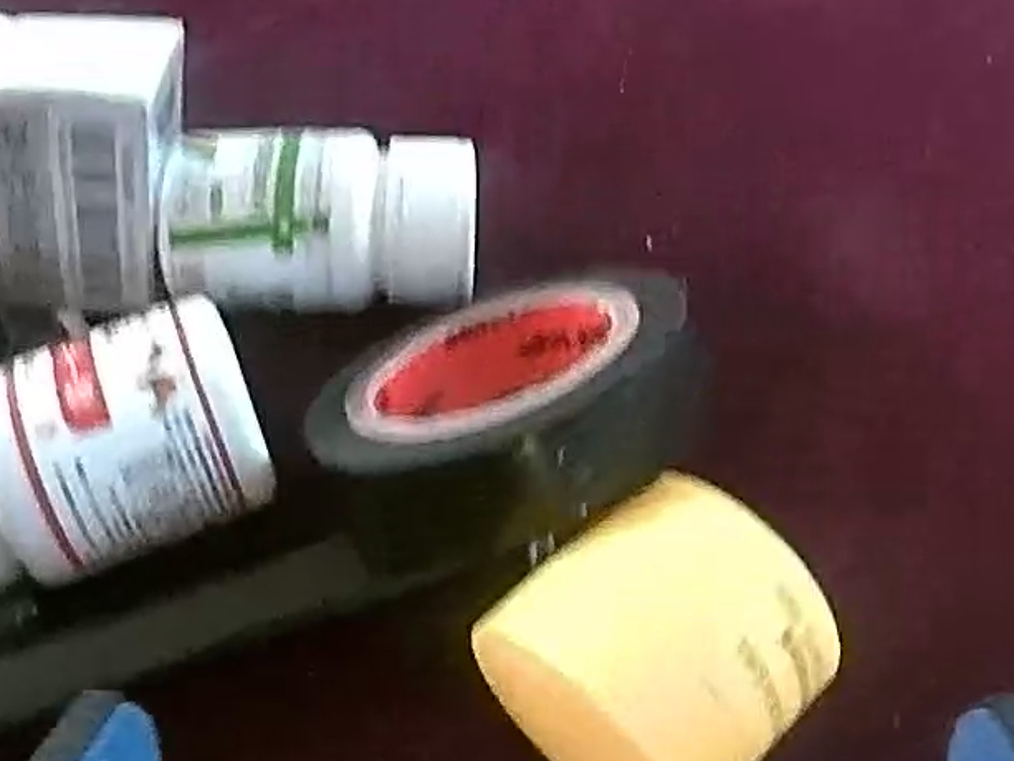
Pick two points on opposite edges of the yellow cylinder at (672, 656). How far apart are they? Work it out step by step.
Real span: about 3.8 cm
Edges: (563, 547), (769, 753)
Span in the image = sqrt((769 - 563)^2 + (753 - 547)^2) = 291 px
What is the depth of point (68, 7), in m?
0.263
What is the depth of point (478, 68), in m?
0.245
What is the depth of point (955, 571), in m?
0.167
